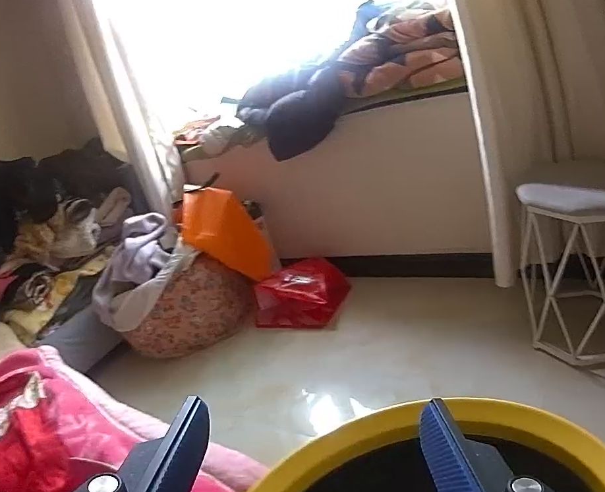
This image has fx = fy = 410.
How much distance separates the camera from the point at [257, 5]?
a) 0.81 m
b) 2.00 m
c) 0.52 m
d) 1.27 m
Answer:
b) 2.00 m
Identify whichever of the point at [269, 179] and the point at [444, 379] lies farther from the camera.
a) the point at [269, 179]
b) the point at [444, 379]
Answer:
a) the point at [269, 179]
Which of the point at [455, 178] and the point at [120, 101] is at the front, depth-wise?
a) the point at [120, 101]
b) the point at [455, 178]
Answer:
b) the point at [455, 178]
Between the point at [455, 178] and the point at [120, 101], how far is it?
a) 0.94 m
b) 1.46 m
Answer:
b) 1.46 m
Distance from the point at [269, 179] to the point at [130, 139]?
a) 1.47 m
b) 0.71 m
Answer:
b) 0.71 m
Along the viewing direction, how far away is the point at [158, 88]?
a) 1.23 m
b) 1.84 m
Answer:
b) 1.84 m
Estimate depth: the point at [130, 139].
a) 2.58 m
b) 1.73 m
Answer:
b) 1.73 m
